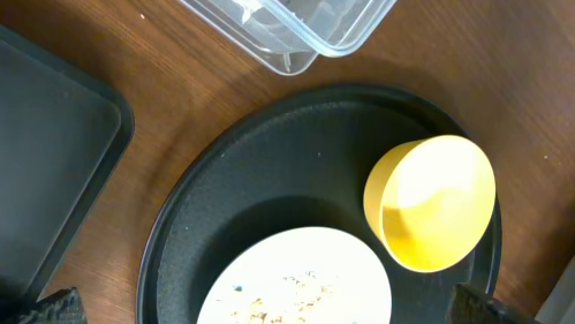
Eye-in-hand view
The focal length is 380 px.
The camera sees the spot at (180,284) at a depth of 303 mm.
Relative to the camera, the spot at (292,112) sits at a depth of 313 mm.
In this image, the depth of the spot at (183,5) is roughly 274 mm.
The range from the camera to the spot at (70,46) is 251 mm.
Along the camera's viewing axis, the spot at (122,42) is 263 mm out.
The spot at (377,260) is at a depth of 344 mm.
The z-distance from the camera to the spot at (114,51) is 262 mm.
